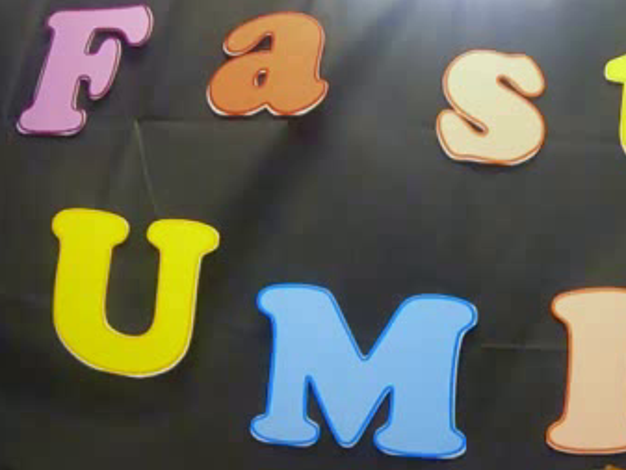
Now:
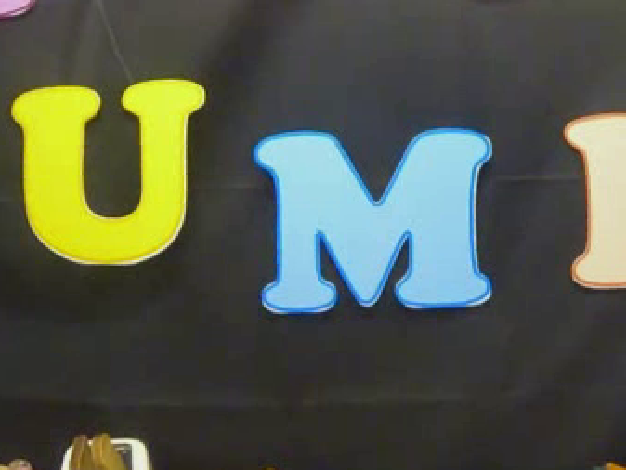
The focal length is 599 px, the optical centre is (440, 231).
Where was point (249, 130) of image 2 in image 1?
[256, 277]
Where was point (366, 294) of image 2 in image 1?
[346, 437]
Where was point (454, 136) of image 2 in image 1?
[442, 302]
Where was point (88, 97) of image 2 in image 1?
[118, 224]
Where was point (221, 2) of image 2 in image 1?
[244, 152]
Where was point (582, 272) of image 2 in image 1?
[556, 436]
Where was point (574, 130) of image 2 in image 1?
[562, 303]
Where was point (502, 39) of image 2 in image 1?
[498, 210]
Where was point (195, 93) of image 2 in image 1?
[211, 237]
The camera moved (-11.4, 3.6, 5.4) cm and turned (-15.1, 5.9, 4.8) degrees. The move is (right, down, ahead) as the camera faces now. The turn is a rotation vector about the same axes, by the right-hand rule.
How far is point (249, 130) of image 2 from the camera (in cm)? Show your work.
Same point in image 1: (256, 277)
Lens distortion: too large to triangulate
Estimated depth ≈ 84.2 cm
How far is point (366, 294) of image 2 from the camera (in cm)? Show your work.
Same point in image 1: (346, 437)
Lens distortion: too large to triangulate
Estimated depth ≈ 87.5 cm
